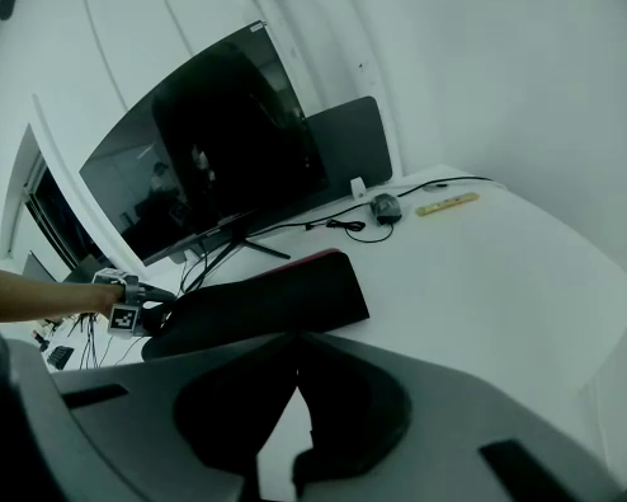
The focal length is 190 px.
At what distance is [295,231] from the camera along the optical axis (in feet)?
1.72

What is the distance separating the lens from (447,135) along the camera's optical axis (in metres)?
0.49

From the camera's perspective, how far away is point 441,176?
47.7 centimetres

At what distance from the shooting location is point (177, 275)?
1.986 feet

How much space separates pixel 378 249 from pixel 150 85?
2.760 feet

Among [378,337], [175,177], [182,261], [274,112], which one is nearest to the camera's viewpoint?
[378,337]

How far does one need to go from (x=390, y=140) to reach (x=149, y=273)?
3.665 feet

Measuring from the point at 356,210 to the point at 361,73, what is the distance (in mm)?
374

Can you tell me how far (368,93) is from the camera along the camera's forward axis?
41.4cm

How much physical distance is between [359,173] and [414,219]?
0.700 ft

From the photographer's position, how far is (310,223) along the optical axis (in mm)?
502

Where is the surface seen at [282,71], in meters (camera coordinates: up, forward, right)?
(0.327, 0.266, -0.052)

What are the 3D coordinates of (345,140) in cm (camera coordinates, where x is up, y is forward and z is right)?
(28.6, 45.3, 8.7)

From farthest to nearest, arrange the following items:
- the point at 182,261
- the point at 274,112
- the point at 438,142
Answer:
the point at 182,261 → the point at 438,142 → the point at 274,112

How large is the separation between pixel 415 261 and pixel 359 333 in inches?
6.12

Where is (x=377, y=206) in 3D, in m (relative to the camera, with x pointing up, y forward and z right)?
(0.093, 0.393, 0.137)

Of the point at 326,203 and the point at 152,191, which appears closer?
the point at 152,191

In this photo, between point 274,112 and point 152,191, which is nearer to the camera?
point 274,112

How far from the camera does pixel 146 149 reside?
310 millimetres

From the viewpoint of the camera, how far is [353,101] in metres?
0.40

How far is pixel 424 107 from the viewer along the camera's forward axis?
474mm

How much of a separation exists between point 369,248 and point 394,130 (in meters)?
0.38
